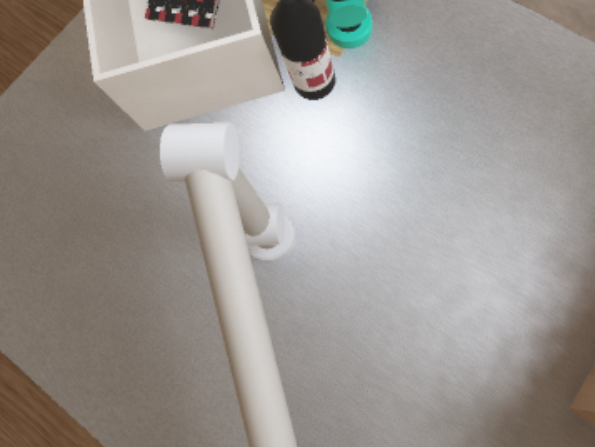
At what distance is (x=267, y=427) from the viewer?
0.76 meters

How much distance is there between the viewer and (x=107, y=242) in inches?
48.85

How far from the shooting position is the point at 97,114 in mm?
1318

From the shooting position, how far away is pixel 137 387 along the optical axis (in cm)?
116.1

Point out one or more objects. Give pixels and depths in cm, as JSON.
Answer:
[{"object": "bottle", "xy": [302, 44], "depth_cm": 103.4}]

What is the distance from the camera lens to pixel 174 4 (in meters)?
1.29

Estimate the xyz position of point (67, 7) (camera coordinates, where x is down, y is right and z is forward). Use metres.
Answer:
(-0.853, -0.904, 2.437)

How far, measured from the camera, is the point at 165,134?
0.76 metres

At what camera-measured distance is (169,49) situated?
4.349 feet

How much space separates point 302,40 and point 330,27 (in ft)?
0.79

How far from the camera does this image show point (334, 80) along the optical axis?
4.029 feet

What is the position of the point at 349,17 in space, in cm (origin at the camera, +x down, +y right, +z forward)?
(-39.8, 9.8, 115.6)
